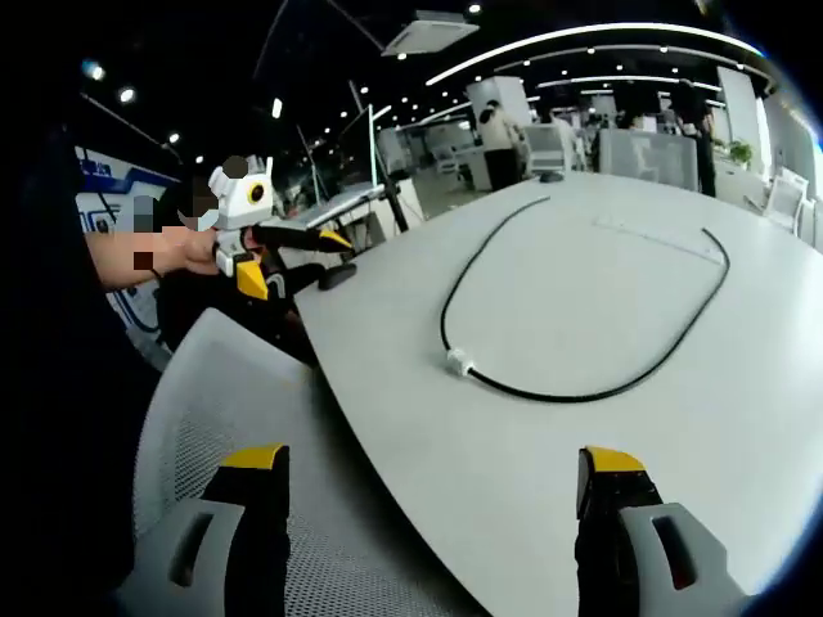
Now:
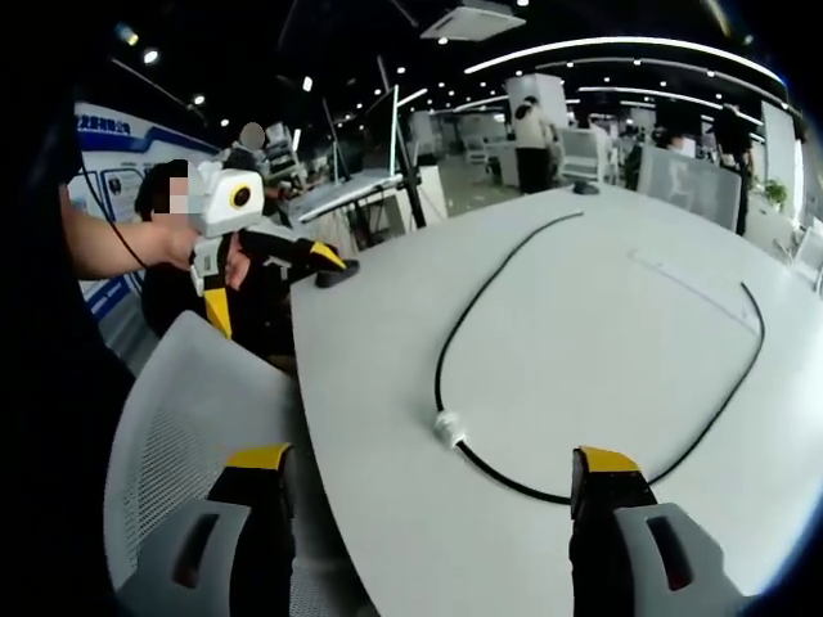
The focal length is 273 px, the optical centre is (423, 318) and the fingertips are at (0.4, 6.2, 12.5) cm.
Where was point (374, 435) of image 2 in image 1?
[394, 381]
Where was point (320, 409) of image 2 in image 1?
[342, 376]
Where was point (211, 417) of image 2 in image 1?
[240, 397]
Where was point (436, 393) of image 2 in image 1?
[443, 339]
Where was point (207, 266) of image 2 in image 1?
[234, 248]
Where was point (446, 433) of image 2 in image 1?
[457, 364]
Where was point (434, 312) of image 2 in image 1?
[430, 287]
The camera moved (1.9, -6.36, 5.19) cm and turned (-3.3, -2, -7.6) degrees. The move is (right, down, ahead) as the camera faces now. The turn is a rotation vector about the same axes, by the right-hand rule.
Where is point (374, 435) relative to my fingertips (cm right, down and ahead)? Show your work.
In image 1: (394, 381)
Lens distortion: too large to triangulate
Depth ≈ 24.3 cm
Right of the camera ≈ -4.7 cm
Down from the camera ≈ 11.2 cm
Offset = (right, down, depth) - fingertips = (-4.7, 11.2, 24.3) - (0.4, 6.2, 12.5) = (-5.1, 5.0, 11.8) cm
If I closed now, would that point be between the fingertips? no
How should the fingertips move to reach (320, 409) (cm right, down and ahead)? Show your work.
In image 1: (342, 376)
Lens distortion: too large to triangulate
Depth ≈ 28.1 cm
Right of the camera ≈ -11.6 cm
Down from the camera ≈ 10.2 cm
Offset = (right, down, depth) - fingertips = (-11.6, 10.2, 28.1) - (0.4, 6.2, 12.5) = (-12.0, 4.0, 15.6) cm
If I closed now, would that point be between the fingertips? no
